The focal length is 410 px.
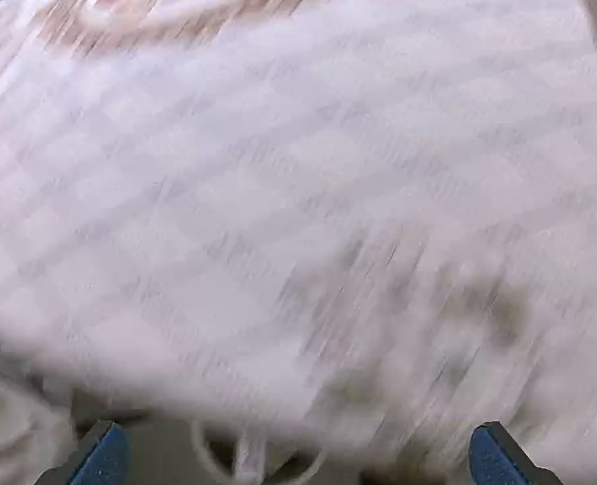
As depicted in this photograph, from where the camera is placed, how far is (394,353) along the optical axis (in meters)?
0.235

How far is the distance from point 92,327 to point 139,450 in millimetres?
880

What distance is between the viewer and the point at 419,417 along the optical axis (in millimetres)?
222

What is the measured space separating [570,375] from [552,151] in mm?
159

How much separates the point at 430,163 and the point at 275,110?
0.386 ft

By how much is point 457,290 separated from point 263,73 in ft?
0.706

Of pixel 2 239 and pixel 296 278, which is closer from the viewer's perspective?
pixel 296 278

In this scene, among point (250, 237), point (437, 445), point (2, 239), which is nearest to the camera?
point (437, 445)

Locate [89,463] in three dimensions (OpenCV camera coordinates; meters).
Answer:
(-0.051, 0.051, 0.078)

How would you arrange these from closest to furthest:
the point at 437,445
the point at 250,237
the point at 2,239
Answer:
the point at 437,445 → the point at 250,237 → the point at 2,239

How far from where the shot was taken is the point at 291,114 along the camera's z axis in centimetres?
28.9

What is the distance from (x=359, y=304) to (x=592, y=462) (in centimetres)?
20.0

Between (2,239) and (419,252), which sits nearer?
(419,252)

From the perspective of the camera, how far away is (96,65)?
0.345 meters

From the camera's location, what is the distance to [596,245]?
23.2cm

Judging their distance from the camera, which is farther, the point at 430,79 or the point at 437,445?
the point at 430,79

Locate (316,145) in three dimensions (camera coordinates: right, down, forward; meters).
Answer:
(0.012, -0.068, 0.279)

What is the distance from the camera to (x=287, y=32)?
31.3cm

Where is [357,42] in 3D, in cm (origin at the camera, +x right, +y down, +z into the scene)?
(4.7, -16.4, 30.1)

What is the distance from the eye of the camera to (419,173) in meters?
0.263

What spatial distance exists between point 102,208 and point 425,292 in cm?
24.4

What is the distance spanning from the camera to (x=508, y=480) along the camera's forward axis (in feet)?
0.250

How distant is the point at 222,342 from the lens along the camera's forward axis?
25.2cm
